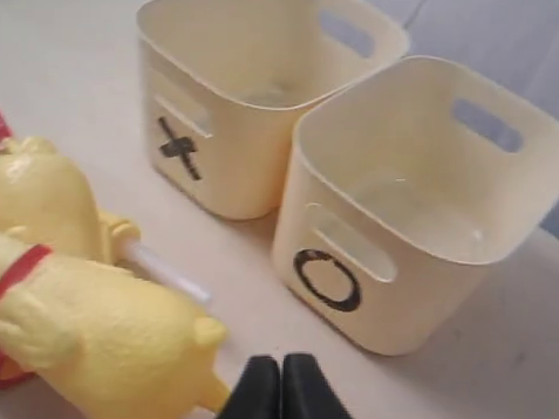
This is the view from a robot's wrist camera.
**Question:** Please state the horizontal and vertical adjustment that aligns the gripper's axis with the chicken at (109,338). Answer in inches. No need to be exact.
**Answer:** It's 3 inches left and 3 inches down in the gripper's frame.

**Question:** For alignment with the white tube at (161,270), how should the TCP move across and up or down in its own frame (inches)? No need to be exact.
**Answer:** Go 4 inches left and 5 inches down.

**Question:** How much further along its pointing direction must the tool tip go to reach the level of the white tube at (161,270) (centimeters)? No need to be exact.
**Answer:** Something like 35 centimeters.

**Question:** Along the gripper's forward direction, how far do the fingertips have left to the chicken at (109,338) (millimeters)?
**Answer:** Looks like 158 millimeters.

